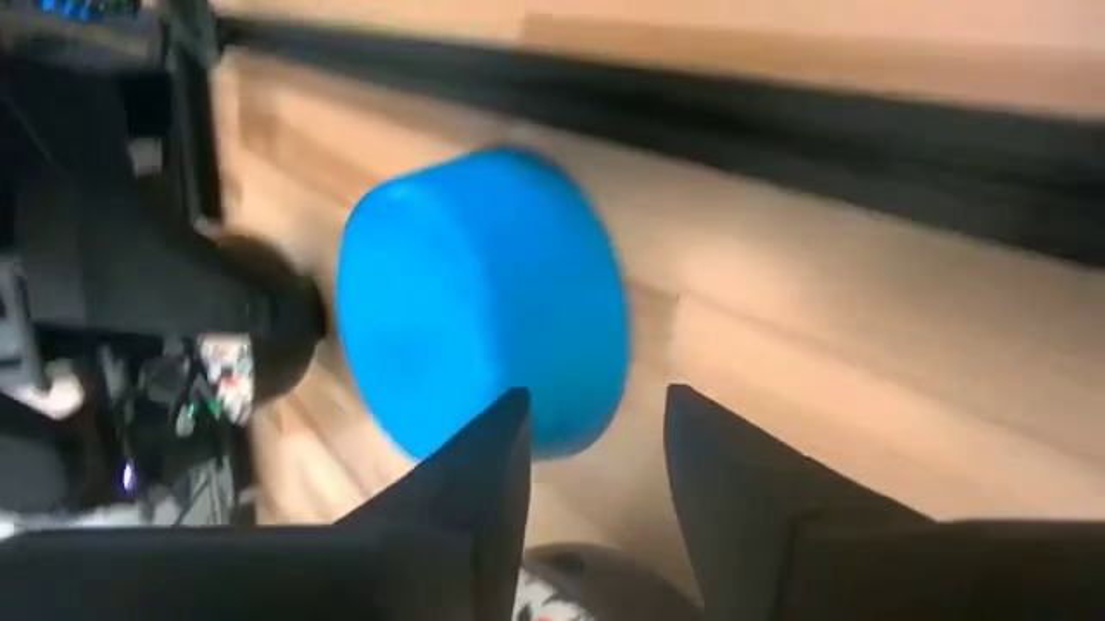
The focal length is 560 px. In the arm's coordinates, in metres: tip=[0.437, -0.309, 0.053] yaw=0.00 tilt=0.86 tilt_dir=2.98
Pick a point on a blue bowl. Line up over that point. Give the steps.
Blue bowl: at (480, 295)
Going straight down, the gripper lands at: (745, 354)
Error right in the image ≈ -0.051 m
Error up in the image ≈ 0.014 m
Image right, in the arm's axes = (cos(yaw), sin(yaw)) = (cos(0.00), sin(0.00)) = (1.000, 0.000)
Image up, in the arm's axes = (-sin(yaw), cos(yaw)) = (0.000, 1.000)
Move = error right · image right + error up · image up = -0.051 · (1.000, 0.000) + 0.014 · (0.000, 1.000) = (-0.051, 0.014) m
New position = tip + move = (0.437, -0.309) + (-0.051, 0.014) = (0.386, -0.295) m
Distance to move = √((-0.051)² + 0.014²) = 0.053 m
Lined up to begin with (within 0.02 m)? 0.053 ≥ 0.02, so no
